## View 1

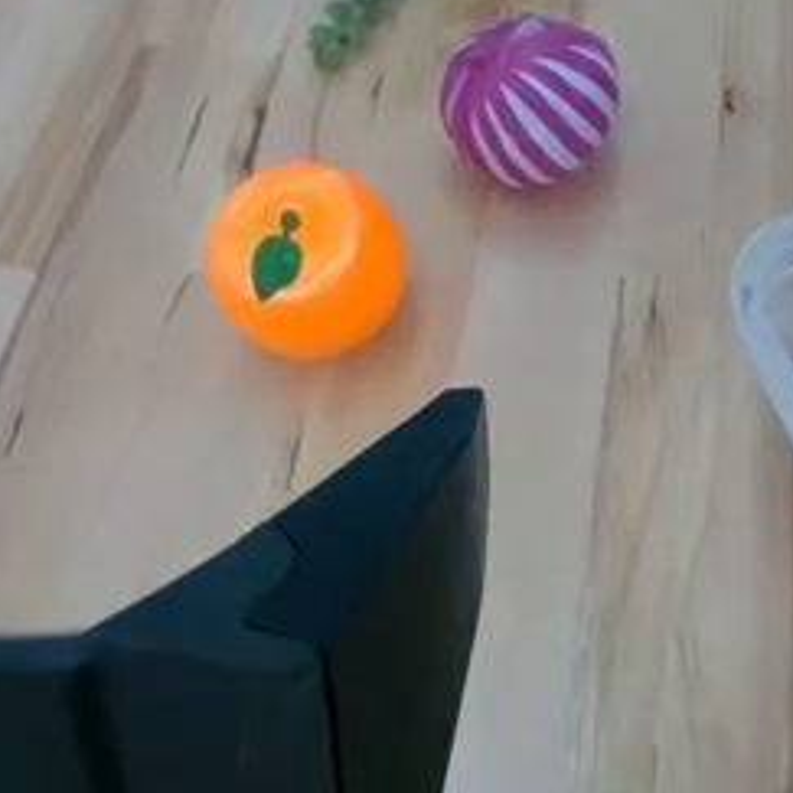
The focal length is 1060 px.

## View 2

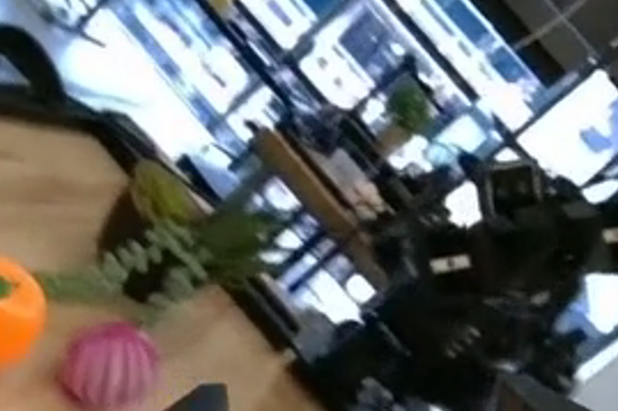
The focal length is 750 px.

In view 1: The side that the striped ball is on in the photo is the right.
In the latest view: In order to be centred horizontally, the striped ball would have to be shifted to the right.
